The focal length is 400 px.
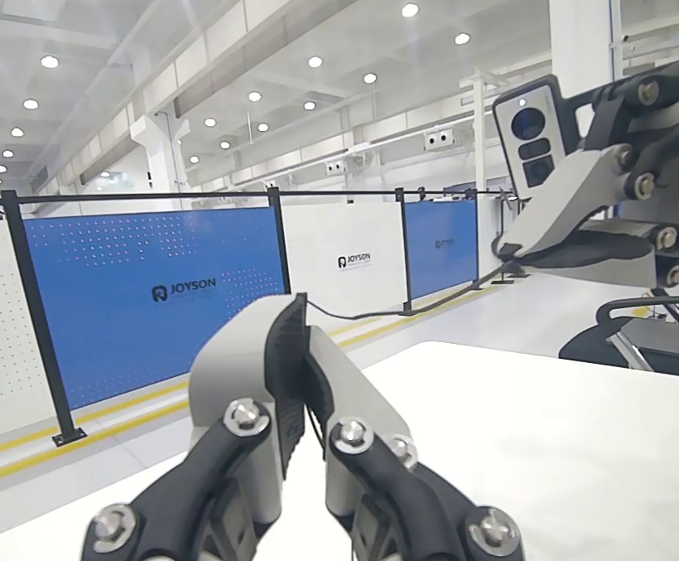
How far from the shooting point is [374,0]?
15.873 ft

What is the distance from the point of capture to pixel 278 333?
0.111 metres

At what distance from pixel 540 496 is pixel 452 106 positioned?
599.2 cm

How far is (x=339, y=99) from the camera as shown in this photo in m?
6.110

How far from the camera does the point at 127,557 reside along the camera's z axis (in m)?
0.059

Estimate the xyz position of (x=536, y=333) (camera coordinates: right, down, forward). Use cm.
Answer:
(134.2, 36.8, 282.5)

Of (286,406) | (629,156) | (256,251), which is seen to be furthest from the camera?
(256,251)

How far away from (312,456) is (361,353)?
2.521 meters

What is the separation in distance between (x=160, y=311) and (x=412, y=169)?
187.13 inches

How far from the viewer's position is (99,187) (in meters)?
6.305

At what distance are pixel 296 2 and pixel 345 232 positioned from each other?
113.11 inches

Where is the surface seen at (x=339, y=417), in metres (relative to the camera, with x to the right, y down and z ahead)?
(0.000, 0.033, 0.094)

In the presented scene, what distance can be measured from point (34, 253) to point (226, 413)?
7.081ft

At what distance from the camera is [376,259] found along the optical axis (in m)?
3.623

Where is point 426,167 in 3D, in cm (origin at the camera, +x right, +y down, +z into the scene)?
(121.3, -158.2, 599.3)

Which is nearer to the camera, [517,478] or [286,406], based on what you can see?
[286,406]

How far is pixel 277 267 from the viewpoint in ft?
9.096

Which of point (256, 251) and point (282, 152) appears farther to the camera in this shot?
point (282, 152)

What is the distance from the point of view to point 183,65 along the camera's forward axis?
5180mm

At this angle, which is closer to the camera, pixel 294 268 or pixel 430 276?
pixel 294 268

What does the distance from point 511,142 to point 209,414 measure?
0.244m

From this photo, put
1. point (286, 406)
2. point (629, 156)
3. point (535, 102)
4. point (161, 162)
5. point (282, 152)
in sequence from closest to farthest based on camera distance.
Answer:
point (286, 406), point (629, 156), point (535, 102), point (161, 162), point (282, 152)

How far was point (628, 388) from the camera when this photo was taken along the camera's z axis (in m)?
0.549
